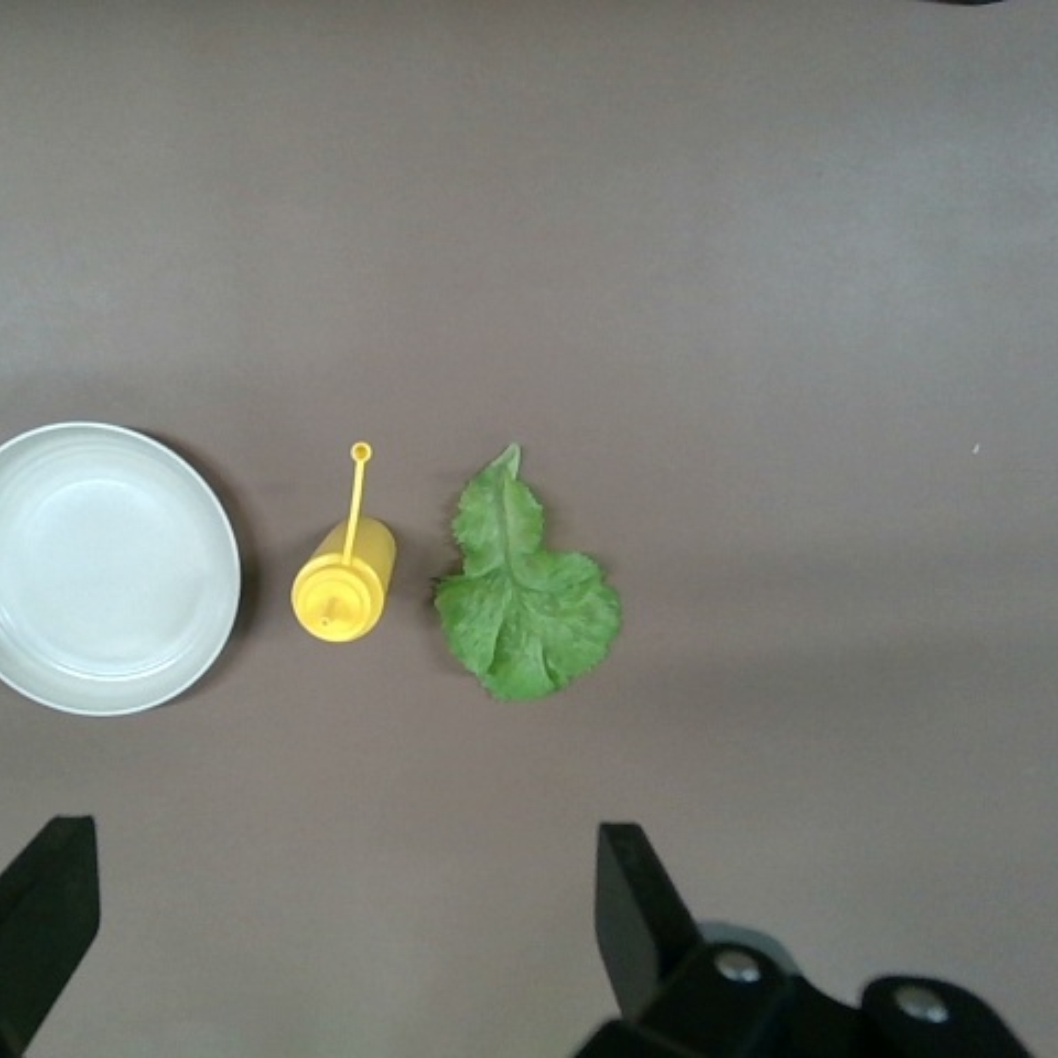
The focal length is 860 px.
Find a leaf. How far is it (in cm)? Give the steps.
Pixel: (530, 616)
Edges: (458, 510), (573, 678)
Span in pixels = √((573 - 458)² + (678 - 510)²) = 204 px
True span ≈ 14.0 cm
Distance = focal length × true span / span in pixels = 860 × 14.0 / 204 = 59.0 cm
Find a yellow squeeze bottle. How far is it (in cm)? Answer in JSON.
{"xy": [340, 589], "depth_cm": 43.1}
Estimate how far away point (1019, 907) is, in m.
0.61
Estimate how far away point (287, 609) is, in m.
0.59
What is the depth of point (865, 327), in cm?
54.9
